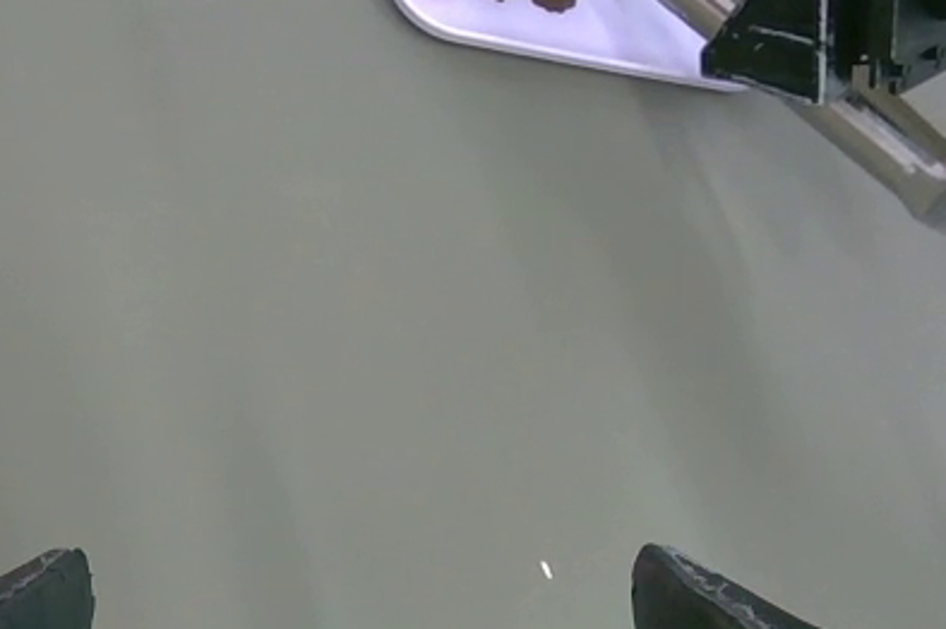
Question: Which way, and how far, should the hand shift sideways to be centered on the tray seen at [615, 30]?
Answer: Right: 12.9 cm.

Question: Would the hand remain short of the tray seen at [615, 30] following a 30 cm forward move along its axis? Reply YES or NO.
Answer: YES.

